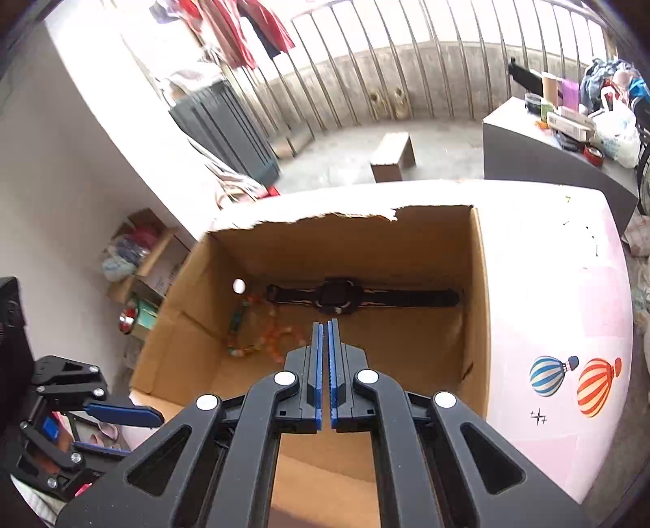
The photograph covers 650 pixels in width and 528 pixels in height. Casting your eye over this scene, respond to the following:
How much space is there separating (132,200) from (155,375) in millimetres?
1111

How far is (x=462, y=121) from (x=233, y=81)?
6.028 feet

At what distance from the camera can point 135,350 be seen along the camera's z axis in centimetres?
118.0

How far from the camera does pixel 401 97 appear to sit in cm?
143.8

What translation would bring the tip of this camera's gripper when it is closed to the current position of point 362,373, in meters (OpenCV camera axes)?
(0.014, 0.003, -0.039)

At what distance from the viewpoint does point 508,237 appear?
0.241 metres

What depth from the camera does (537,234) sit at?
0.734 feet

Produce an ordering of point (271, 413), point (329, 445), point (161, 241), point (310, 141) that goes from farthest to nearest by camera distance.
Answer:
point (310, 141), point (161, 241), point (329, 445), point (271, 413)

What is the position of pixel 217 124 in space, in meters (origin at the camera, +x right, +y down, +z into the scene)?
(-0.574, -0.802, 1.117)

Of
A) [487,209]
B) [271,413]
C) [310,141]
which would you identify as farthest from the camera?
[310,141]

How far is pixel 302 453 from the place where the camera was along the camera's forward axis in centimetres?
20.0

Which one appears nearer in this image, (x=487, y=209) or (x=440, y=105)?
(x=487, y=209)

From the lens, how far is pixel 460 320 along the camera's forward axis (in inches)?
8.61

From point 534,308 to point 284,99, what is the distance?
2243 mm

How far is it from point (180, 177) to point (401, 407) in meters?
1.161

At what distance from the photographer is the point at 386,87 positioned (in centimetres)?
141.5

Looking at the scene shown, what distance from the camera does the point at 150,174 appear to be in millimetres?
783

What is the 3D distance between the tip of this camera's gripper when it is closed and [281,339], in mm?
166

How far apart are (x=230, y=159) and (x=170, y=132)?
0.459m

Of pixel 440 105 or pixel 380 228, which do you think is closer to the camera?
pixel 380 228

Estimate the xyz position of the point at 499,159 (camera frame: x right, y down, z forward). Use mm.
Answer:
(560, -355, 594)

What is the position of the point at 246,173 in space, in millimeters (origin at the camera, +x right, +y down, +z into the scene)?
(-454, -582, 1380)

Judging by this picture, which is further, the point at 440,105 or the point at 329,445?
the point at 440,105

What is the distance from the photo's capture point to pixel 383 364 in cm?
22.4

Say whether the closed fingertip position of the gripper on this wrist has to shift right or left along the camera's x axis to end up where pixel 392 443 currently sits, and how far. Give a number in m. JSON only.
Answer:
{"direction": "right", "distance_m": 0.019}

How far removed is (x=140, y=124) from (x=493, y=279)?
1.185 m

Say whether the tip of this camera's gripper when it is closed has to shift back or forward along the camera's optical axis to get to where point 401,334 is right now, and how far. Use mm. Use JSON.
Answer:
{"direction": "forward", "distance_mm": 106}
